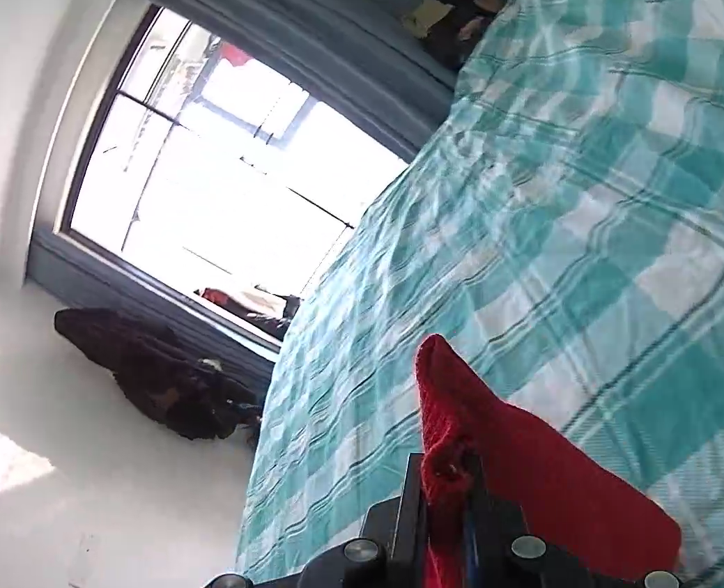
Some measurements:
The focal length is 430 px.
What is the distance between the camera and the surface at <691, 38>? Approximately 0.35 metres.
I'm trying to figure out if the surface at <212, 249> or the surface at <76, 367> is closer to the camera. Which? That's the surface at <76, 367>.
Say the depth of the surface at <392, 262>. 0.97 metres from the camera.
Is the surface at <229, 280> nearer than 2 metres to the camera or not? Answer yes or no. No.
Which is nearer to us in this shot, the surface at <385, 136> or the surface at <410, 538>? The surface at <410, 538> is closer to the camera.
